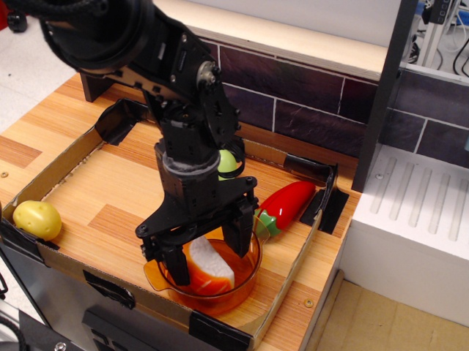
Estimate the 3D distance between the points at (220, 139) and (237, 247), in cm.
12.1
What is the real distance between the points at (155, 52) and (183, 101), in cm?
3.8
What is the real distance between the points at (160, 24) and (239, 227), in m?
0.183
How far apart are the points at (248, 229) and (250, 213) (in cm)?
1.7
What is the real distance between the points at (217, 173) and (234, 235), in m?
0.080
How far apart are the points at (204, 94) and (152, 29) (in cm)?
6.9
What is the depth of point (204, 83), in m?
0.253
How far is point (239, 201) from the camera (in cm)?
35.2
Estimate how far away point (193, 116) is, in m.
0.283
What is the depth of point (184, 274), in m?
0.345
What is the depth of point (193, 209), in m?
0.317
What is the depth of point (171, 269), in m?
0.332
